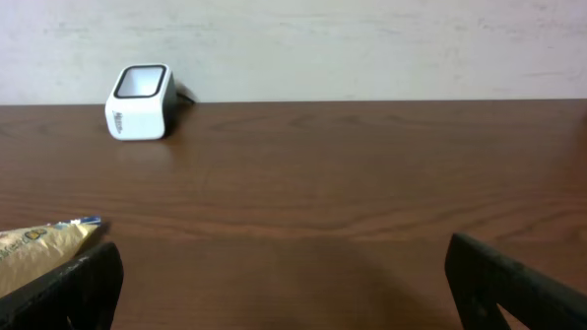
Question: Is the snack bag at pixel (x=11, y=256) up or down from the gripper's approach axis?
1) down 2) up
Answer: 1

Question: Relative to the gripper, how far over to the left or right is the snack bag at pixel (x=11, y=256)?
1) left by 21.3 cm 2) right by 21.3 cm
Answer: 1

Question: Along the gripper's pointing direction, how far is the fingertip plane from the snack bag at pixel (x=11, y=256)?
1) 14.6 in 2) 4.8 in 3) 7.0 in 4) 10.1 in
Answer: 2

